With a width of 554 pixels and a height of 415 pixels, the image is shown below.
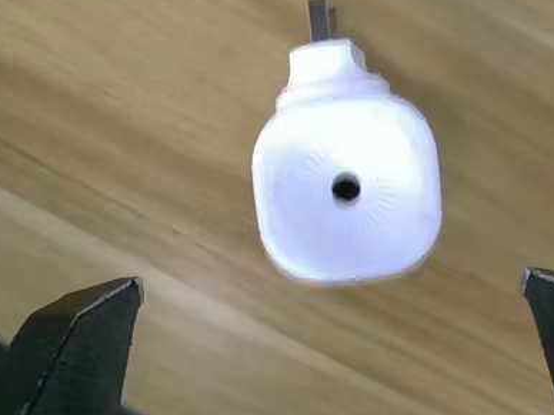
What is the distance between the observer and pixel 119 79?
0.185m

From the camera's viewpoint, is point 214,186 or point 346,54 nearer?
point 346,54

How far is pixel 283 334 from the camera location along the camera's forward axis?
0.191 m

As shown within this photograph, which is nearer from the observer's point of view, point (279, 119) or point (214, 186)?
point (279, 119)

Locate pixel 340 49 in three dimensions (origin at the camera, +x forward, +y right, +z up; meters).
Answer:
(0.149, 0.017, 0.042)

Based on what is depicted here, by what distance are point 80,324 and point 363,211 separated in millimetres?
80

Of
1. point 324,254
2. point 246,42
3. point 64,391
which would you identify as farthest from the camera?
point 246,42

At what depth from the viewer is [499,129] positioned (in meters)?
0.181

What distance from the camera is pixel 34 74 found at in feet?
0.611

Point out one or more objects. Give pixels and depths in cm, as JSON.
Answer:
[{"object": "heater", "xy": [347, 184], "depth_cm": 14.0}]

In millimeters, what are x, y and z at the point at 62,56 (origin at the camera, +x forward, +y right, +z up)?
(185, -71, 49)

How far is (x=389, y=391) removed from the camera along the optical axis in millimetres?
191

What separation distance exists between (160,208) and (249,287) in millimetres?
40

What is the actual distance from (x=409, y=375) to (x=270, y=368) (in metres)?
0.048

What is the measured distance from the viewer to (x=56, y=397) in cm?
6.6

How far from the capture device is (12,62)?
0.186 metres

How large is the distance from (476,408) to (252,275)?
0.091m

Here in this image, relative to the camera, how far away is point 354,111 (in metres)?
0.137
